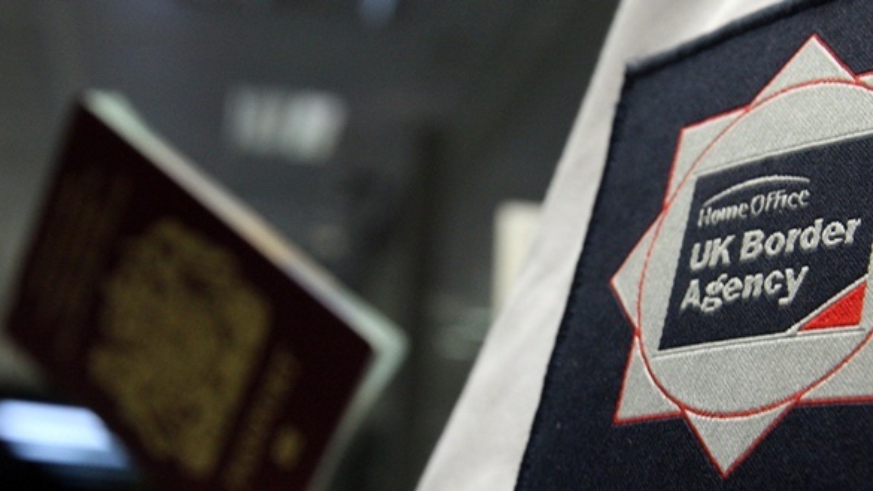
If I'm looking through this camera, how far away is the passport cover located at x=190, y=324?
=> 23.2 inches.
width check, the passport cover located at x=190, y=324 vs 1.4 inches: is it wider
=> Yes.
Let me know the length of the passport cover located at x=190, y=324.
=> 5.5 inches.
